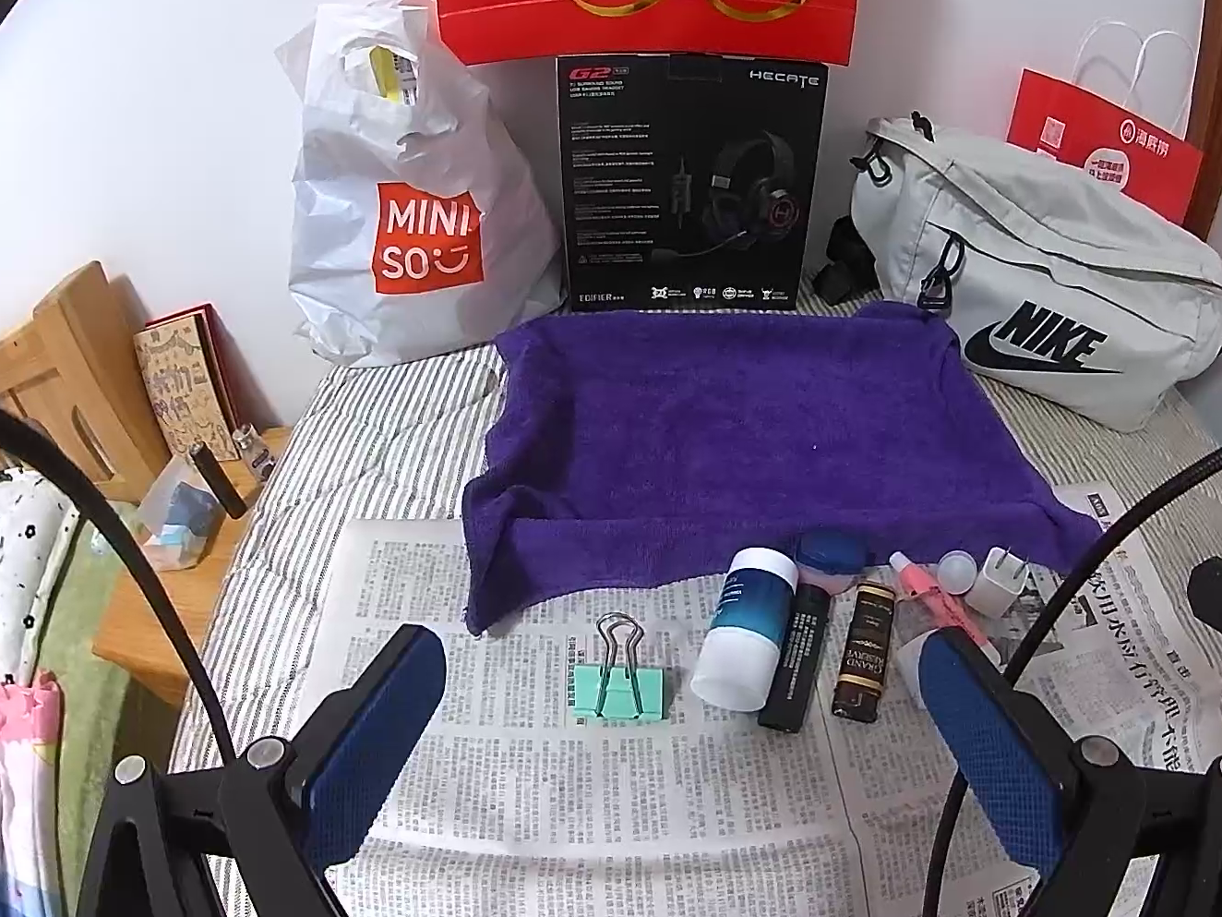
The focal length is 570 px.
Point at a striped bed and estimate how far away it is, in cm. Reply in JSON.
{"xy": [370, 428], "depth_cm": 38.5}
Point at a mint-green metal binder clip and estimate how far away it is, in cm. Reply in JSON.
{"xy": [620, 681], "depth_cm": 24.3}
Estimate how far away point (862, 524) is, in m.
0.286
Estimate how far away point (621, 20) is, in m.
0.308
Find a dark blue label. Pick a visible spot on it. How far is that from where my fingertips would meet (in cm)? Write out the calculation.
Where the fingertips would meet: at (683, 617), depth ~ 13.1 cm
Dark blue label: at (755, 620), depth ~ 24.9 cm
Forward = object depth - fingertip depth = 24.9 - 13.1 = 11.8 cm
Right of the fingertips ~ 3.3 cm
Down from the fingertips ~ 3.3 cm
Straight-line distance = sqrt(forward**2 + right**2 + down**2) = sqrt(11.8**2 + 3.3**2 + 3.3**2) = 12.7 cm
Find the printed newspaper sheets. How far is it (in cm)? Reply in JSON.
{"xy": [601, 842], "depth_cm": 20.1}
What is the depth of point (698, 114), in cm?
37.2
